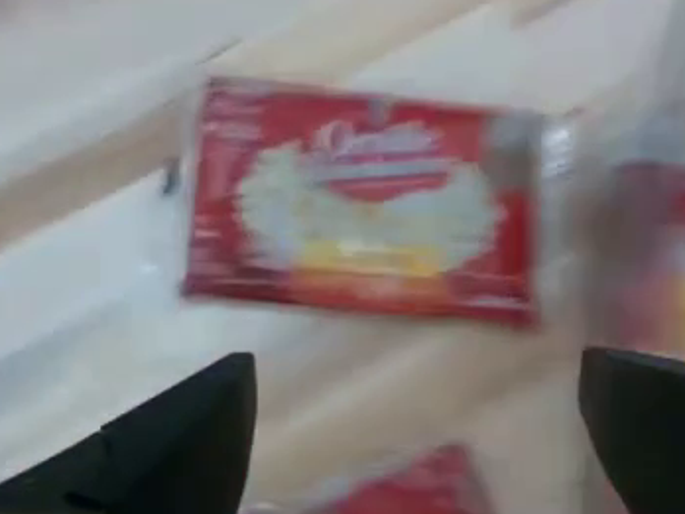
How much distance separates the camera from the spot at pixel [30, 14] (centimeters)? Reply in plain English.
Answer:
The depth is 30.3 cm.
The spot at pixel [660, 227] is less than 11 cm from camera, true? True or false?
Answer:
false
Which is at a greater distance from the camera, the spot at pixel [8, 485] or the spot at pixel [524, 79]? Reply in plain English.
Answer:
The spot at pixel [524, 79] is farther.
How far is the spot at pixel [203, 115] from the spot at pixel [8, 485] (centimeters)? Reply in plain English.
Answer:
It comes to 25.2 cm.
